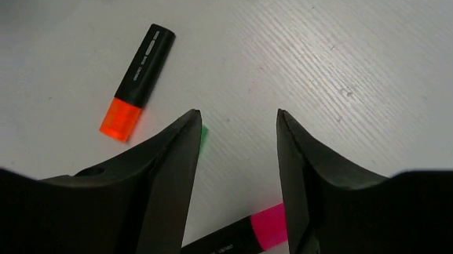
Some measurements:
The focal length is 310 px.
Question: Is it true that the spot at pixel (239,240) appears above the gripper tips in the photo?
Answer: No

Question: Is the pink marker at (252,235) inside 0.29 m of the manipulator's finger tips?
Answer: Yes

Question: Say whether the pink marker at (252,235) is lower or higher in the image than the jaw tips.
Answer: Lower

